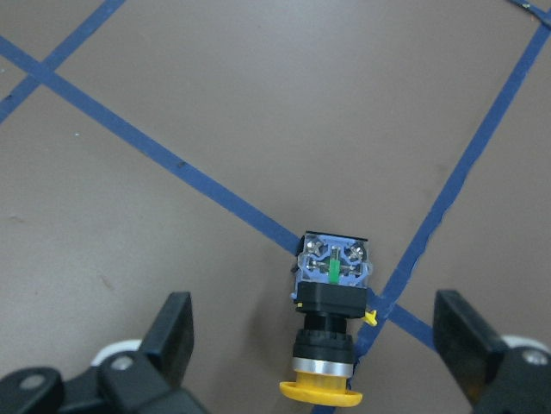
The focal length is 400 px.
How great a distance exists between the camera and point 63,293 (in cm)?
20.8

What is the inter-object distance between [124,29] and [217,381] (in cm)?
21.5

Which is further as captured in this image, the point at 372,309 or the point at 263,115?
the point at 263,115

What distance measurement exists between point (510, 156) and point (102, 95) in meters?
0.254

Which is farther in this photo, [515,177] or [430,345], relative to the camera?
[515,177]

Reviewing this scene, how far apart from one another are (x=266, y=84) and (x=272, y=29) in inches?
1.57

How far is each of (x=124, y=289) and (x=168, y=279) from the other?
2.3cm

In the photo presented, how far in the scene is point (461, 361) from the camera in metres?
0.121

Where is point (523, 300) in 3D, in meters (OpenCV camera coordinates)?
(0.139, 0.055, 0.231)

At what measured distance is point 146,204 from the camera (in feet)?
0.735

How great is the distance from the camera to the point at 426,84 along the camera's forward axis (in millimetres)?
262

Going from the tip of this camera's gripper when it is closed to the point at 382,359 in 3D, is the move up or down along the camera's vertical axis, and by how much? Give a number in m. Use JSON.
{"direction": "down", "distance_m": 0.044}

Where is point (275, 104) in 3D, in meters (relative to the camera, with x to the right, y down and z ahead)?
(-0.005, -0.062, 0.248)

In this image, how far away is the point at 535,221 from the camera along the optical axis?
0.245 meters

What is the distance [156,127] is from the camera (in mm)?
237

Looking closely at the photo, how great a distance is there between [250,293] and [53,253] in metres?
0.107

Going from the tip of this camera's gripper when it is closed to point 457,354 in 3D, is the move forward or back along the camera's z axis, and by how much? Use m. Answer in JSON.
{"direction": "back", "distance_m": 0.036}

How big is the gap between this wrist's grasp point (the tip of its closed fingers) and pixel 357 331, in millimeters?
73

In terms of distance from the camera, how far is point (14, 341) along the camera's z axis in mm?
200

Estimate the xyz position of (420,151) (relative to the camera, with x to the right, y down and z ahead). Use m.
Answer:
(0.085, -0.034, 0.249)

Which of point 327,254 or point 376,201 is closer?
point 327,254

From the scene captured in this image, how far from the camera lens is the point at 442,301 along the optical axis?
13.7cm

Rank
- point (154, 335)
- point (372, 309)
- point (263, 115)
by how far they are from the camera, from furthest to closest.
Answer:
1. point (263, 115)
2. point (372, 309)
3. point (154, 335)

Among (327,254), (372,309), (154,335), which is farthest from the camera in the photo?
(372,309)

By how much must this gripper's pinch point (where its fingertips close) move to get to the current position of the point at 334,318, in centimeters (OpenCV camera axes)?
(1.4, 1.6, 3.5)

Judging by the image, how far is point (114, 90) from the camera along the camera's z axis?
0.788ft

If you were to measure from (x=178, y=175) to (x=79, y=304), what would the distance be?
3.34 inches
